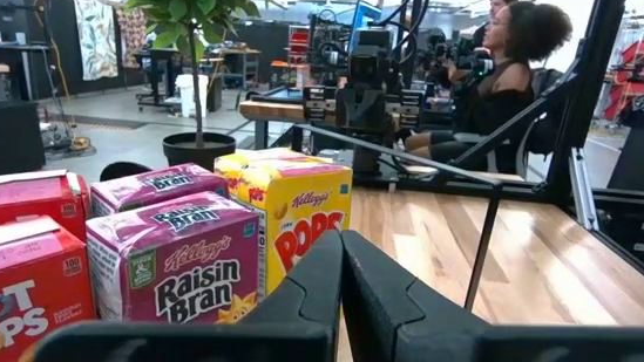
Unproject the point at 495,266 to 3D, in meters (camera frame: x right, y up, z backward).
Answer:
(0.232, -0.115, -0.514)

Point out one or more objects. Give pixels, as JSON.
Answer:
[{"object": "person", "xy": [512, 55]}]

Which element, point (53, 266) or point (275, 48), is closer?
point (53, 266)

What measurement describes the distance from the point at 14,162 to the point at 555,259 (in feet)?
12.590

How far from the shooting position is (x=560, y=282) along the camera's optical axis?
0.484 metres

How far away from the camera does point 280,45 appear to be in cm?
484.6

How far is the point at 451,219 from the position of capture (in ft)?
2.164

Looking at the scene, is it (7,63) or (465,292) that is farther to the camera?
(7,63)

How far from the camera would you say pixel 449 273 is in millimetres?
488

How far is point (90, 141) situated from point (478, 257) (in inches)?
185.59

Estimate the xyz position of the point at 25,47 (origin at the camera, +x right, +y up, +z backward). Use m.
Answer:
(-2.835, 1.277, -3.494)

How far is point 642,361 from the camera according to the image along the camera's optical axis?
3.7 centimetres

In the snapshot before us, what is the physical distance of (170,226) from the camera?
172 millimetres

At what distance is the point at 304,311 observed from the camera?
6.1cm

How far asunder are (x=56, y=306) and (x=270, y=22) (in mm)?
5105

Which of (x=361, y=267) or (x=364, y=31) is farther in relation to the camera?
(x=364, y=31)

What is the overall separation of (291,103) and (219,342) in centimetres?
199.6

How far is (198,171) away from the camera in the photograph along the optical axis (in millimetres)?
254
